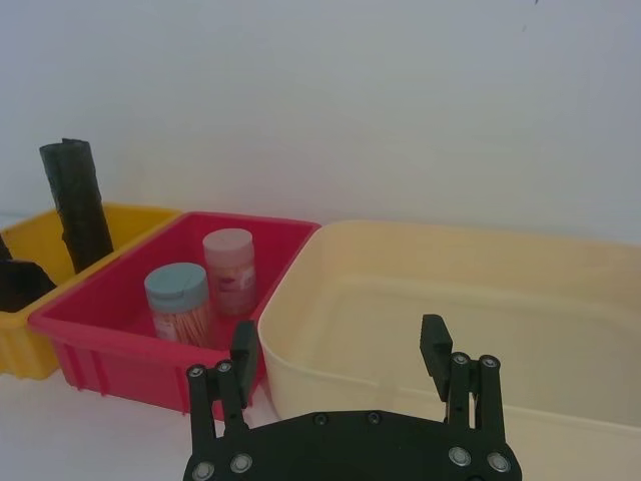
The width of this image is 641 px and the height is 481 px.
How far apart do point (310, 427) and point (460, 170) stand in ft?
1.334

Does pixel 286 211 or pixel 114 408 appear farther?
pixel 286 211

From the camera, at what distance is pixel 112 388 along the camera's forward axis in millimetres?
310

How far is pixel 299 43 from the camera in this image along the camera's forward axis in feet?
1.462

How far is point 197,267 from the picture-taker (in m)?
0.342

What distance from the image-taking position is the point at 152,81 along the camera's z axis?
1.642 ft

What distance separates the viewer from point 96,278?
0.352 m

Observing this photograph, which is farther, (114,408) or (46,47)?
(46,47)

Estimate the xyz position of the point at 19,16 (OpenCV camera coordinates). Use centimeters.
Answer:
(-38.5, -28.5, 49.7)

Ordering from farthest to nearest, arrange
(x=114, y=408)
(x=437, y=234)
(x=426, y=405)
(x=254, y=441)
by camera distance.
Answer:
(x=437, y=234)
(x=114, y=408)
(x=426, y=405)
(x=254, y=441)

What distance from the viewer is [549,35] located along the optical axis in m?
0.381

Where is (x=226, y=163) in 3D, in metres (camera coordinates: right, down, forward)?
(-0.127, -0.102, 0.524)

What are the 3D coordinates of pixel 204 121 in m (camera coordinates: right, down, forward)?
(-0.152, -0.154, 0.508)

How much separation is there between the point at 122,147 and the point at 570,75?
55.3 cm

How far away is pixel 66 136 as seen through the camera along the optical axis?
0.561 m

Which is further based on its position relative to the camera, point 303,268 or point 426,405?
point 303,268

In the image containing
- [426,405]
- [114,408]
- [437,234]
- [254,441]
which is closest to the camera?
[254,441]

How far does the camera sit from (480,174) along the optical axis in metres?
0.453

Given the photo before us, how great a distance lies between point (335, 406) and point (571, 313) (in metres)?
0.304

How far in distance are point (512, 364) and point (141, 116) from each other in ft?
1.719

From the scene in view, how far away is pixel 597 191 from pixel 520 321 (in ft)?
0.567

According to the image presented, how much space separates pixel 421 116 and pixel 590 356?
292 mm

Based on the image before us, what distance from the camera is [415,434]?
106mm
